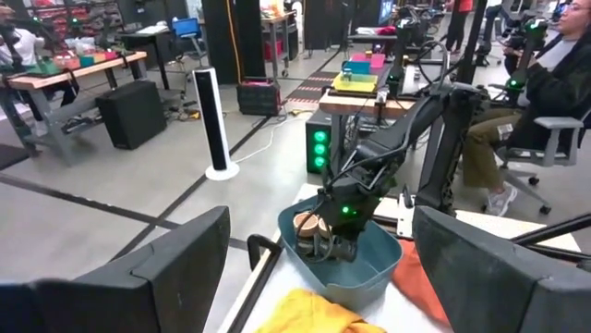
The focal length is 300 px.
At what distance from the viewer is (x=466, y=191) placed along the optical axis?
7.845 feet

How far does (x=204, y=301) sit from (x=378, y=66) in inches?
103.45

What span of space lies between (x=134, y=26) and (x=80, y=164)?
2.05m

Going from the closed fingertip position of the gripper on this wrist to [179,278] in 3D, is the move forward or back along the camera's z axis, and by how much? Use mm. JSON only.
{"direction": "back", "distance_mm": 41}

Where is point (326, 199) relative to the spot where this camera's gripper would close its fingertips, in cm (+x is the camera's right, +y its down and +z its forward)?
(4.2, 3.5, 43.3)

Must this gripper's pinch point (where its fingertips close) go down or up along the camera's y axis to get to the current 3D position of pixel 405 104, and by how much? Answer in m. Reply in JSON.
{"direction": "up", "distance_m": 0.400}

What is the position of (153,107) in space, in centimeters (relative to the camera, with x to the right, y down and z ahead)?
(-168.0, -71.6, 347.9)

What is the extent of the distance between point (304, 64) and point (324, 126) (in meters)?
3.78

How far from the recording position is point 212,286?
0.09 m

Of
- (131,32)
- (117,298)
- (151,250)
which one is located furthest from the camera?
(131,32)

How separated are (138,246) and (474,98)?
213.8cm

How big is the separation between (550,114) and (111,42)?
4.23m

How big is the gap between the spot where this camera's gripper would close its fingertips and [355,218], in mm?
489

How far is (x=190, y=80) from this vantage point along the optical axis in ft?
16.56

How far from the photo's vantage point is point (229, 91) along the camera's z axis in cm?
486.8

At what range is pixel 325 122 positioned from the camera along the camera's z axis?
2.45m

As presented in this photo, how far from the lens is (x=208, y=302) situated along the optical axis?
87 millimetres

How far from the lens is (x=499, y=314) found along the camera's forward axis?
6.8 cm

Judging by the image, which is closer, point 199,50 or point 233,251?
point 233,251

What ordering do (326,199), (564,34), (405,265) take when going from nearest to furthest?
(326,199), (405,265), (564,34)

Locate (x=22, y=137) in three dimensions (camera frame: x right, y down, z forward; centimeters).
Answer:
(-284.8, -32.9, 306.7)

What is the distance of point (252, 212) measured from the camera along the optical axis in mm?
2287

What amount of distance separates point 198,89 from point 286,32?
3.50m

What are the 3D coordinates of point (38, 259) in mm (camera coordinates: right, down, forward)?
(-1701, 592, 1942)

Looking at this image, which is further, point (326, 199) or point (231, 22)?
point (231, 22)

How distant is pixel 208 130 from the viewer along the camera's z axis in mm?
2548

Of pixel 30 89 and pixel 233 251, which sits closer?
pixel 233 251
